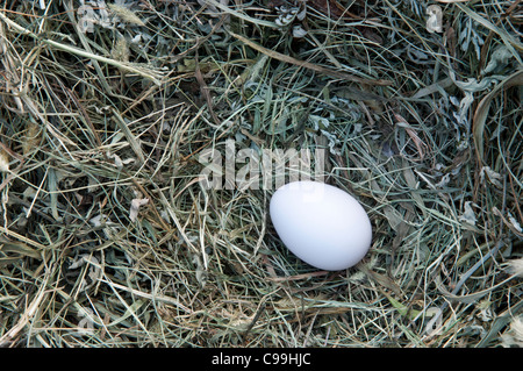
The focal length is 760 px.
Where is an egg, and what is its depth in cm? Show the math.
Position in the image: (321, 225)
Edges: (273, 194), (366, 252)
Span in pixels = √((366 - 273)² + (252 - 194)²) = 110 px
Physical span ≈ 5.6 cm
Distance = focal length × physical span / span in pixels = 760 × 5.6 / 110 = 38.7 cm
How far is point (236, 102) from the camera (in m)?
0.417
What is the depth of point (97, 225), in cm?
40.3
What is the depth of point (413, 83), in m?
0.412
